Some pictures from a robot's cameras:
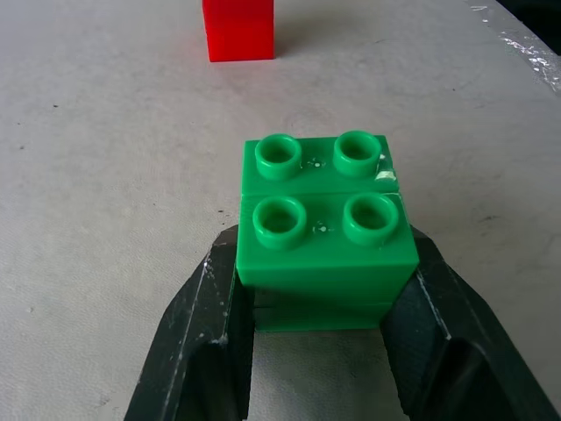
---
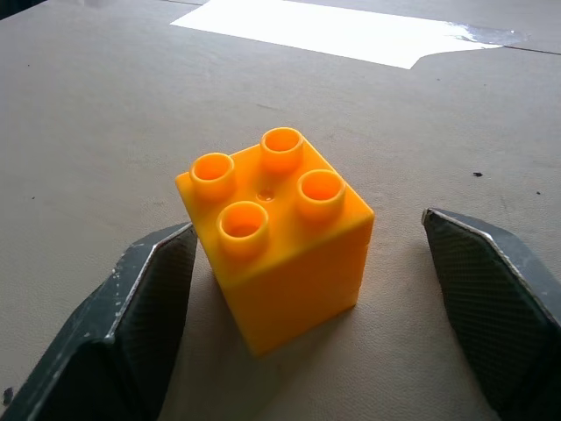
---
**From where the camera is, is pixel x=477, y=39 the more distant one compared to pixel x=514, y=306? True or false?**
True

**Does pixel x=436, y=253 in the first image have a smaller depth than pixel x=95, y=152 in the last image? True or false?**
True

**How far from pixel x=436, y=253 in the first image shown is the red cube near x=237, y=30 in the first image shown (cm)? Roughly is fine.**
14 cm

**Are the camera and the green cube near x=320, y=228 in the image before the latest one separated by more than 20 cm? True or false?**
False

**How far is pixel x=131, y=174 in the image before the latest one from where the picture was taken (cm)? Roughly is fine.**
13 cm

